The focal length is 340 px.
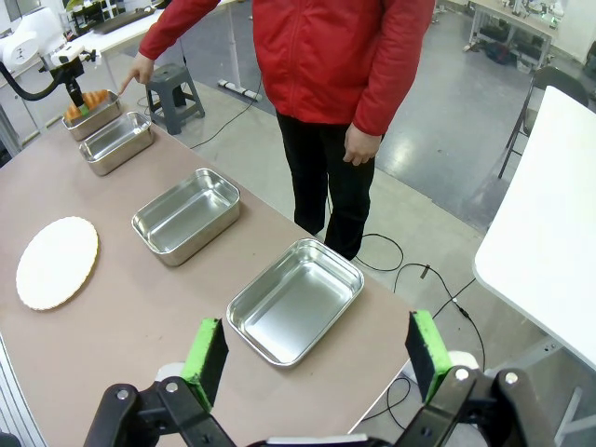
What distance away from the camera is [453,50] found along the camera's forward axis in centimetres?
315.3

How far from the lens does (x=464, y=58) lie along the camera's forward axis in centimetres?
303.4

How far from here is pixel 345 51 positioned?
2.130ft

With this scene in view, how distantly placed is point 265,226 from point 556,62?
4.64m

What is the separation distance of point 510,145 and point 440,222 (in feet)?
2.61

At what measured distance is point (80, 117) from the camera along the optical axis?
82.5 centimetres

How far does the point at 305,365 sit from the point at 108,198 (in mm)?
552

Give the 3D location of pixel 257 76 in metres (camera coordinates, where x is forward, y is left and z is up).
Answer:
(2.681, 0.354, 1.314)

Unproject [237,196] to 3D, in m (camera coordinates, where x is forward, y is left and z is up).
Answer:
(0.578, 0.105, 0.057)

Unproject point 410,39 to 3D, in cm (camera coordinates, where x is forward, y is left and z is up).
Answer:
(56.8, -22.0, 37.6)

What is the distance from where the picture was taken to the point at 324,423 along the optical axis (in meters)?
0.40

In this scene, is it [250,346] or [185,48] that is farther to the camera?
[185,48]

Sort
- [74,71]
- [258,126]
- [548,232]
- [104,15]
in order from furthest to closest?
1. [104,15]
2. [258,126]
3. [74,71]
4. [548,232]

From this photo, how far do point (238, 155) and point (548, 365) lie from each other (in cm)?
211.3

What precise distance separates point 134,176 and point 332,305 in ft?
1.74

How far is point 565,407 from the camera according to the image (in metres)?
1.02

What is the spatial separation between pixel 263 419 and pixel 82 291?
1.310ft

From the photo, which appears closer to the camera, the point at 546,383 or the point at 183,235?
the point at 183,235

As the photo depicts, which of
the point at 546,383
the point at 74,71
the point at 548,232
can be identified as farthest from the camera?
the point at 546,383

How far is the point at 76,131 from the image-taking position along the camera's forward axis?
786 millimetres

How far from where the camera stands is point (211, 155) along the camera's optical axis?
6.902ft

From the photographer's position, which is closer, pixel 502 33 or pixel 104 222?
pixel 104 222

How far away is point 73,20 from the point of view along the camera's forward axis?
3048 mm
